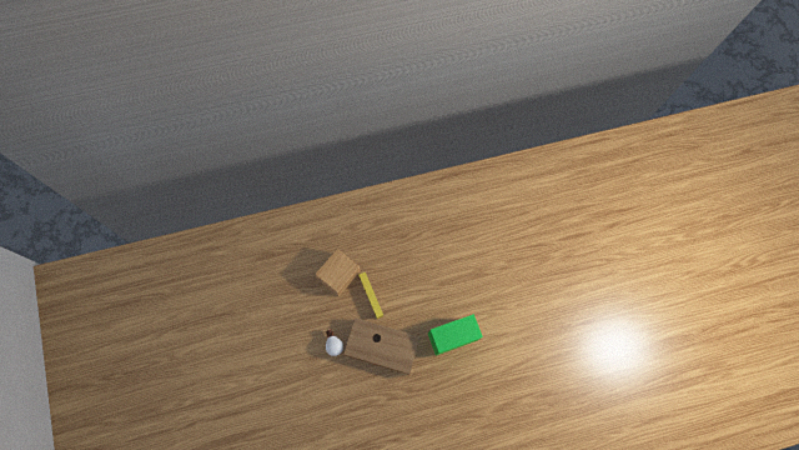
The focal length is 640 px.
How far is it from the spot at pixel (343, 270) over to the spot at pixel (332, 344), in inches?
5.3
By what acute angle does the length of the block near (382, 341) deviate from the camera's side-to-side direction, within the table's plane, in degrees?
16
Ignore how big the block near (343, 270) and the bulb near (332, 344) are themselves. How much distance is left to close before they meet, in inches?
2.5
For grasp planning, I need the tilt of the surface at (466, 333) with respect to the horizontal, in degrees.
0
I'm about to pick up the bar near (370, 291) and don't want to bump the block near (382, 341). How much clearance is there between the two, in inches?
0.5
